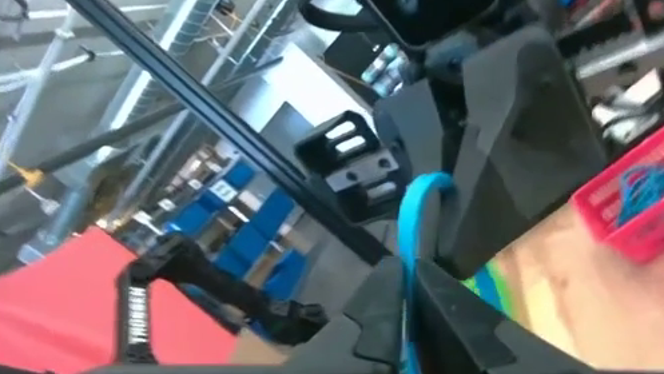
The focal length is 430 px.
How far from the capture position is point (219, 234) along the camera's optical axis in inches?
154.63

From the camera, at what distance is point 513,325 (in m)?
0.068

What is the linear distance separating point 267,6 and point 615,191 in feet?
15.357

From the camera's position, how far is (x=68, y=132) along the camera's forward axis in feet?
13.451

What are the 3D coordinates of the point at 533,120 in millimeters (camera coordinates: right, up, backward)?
(68, 22, -140)

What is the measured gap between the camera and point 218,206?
3.895 m

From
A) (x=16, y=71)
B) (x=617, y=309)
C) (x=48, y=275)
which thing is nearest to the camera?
(x=617, y=309)

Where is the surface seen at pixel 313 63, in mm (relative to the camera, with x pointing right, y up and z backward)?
(-198, 1381, -4935)

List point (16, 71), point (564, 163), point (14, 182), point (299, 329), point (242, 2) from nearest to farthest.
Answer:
point (564, 163)
point (299, 329)
point (14, 182)
point (16, 71)
point (242, 2)

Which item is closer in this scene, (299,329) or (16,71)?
(299,329)

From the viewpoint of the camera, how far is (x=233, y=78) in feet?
16.293

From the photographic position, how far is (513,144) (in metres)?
0.135

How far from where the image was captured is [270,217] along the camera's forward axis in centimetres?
445.7

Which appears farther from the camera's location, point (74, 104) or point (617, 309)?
point (74, 104)

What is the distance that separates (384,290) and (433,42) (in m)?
0.133

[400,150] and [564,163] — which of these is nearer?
[564,163]

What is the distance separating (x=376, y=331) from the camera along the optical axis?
2.61 inches

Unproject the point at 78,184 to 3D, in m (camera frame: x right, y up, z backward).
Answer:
(-2.355, 0.014, -4.234)

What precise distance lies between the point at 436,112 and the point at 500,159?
0.122 ft

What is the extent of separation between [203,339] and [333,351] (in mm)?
2531

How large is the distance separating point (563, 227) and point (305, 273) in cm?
413.2

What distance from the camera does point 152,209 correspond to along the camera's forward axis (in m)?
3.778

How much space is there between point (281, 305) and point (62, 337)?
1.471 metres
